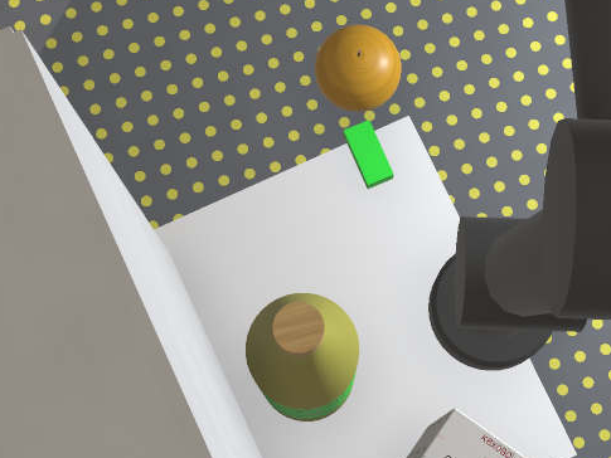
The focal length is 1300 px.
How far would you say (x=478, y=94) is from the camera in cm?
109.6

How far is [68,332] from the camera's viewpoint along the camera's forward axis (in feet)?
1.75

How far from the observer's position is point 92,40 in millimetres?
1111

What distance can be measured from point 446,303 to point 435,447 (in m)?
0.23

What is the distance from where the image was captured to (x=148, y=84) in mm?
1102

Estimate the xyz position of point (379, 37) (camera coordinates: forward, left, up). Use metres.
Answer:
(1.047, -0.060, 0.155)

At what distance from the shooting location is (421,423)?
1041 mm

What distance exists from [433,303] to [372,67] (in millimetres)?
195

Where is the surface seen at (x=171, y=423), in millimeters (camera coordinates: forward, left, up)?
(524, 53, -78)

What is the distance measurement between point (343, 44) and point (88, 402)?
1.869 feet

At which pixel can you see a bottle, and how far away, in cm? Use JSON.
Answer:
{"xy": [302, 355], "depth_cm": 76.7}

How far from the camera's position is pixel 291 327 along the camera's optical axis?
0.76 metres

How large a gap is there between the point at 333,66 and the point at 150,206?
19.1 cm

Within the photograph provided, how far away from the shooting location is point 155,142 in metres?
1.09

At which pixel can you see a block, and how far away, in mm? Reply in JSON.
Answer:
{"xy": [368, 154], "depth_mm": 1070}

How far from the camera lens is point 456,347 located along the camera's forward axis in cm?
101.8
